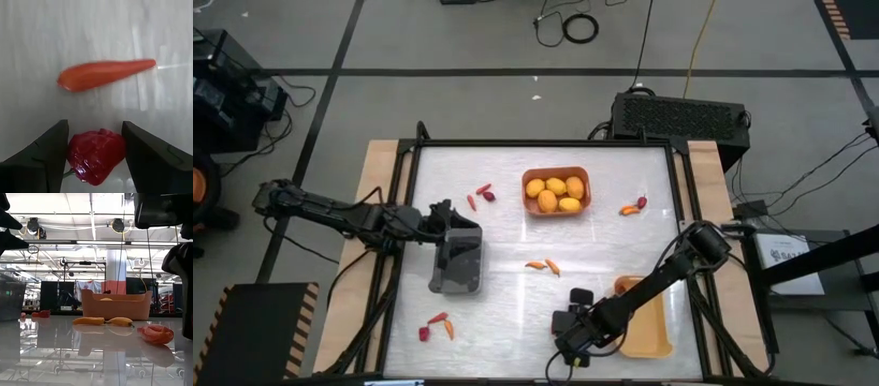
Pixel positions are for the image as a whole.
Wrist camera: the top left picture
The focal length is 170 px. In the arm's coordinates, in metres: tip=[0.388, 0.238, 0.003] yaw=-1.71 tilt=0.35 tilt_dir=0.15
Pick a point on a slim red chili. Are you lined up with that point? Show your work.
Slim red chili: pixel (104, 74)
Going straight down, the gripper lands at: (97, 126)
Gap right in the image: about 0.004 m
Gap up in the image: about 0.032 m
Image right, in the arm's axes = (cos(yaw), sin(yaw)) = (cos(-1.71), sin(-1.71)) = (-0.139, -0.990)
Image up, in the arm's axes = (-sin(yaw), cos(yaw)) = (0.990, -0.139)
Move = gap right * image right + gap up * image up = 0.004 * (-0.139, -0.990) + 0.032 * (0.990, -0.139) = (0.031, -0.008) m
New position = tip + move = (0.388, 0.238) + (0.031, -0.008) = (0.419, 0.230) m
Length of the move = sqrt(0.031^2 + (-0.008)^2) = 0.032 m
Lined up (within 0.02 m)? 0.032 >= 0.02, so no
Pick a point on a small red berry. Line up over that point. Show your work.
Small red berry: pixel (96, 156)
Going straight down, the gripper lands at: (97, 126)
Gap right in the image: about 0.000 m
Gap up in the image: about -0.011 m
Image right, in the arm's axes = (cos(yaw), sin(yaw)) = (cos(-1.71), sin(-1.71)) = (-0.139, -0.990)
Image up, in the arm's axes = (-sin(yaw), cos(yaw)) = (0.990, -0.139)
Move = gap right * image right + gap up * image up = 0.000 * (-0.139, -0.990) + (-0.011) * (0.990, -0.139) = (-0.011, 0.002) m
New position = tip + move = (0.388, 0.238) + (-0.011, 0.002) = (0.377, 0.240) m
Length of the move = sqrt((-0.011)^2 + 0.002^2) = 0.011 m
Already lined up (within 0.02 m)? 0.011 < 0.02, so yes
